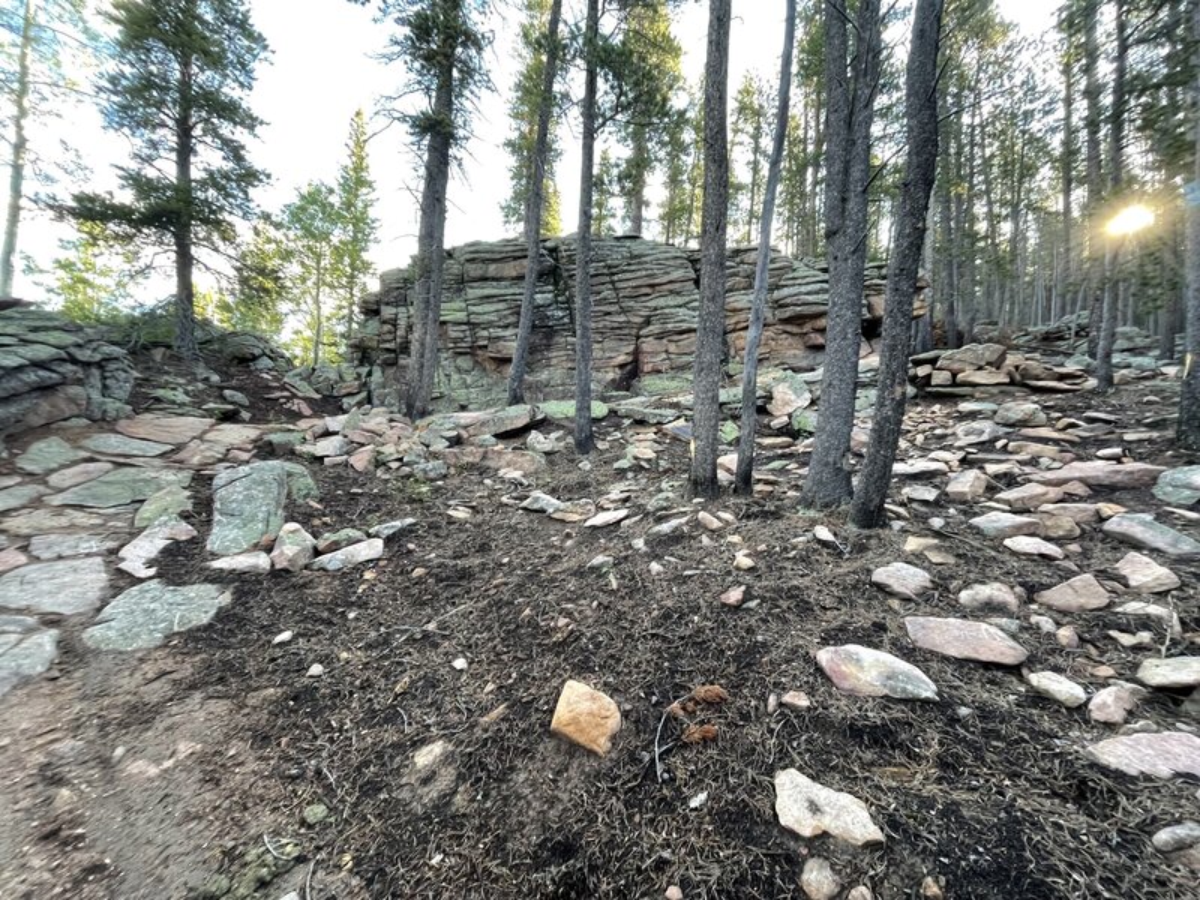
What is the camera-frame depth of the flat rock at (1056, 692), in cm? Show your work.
Opposite edges: (1026, 673), (1086, 701)
True size parallel to the image plane ≈ 31.7 cm
Size in the image = √((1086 − 1026)² + (701 − 673)²) = 66 px
Focal length ≈ 460 px
Distance from the camera = focal length × true size ÷ size in the image = 460 × 31.7 ÷ 66 = 220.9 cm
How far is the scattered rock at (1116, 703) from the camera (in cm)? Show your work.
Opposite edges: (1087, 703), (1138, 703)
True size parallel to the image plane ≈ 23.1 cm
Size in the image = 1138 − 1087 = 51 px
Distance from the camera = focal length × true size ÷ size in the image = 460 × 23.1 ÷ 51 = 208.4 cm
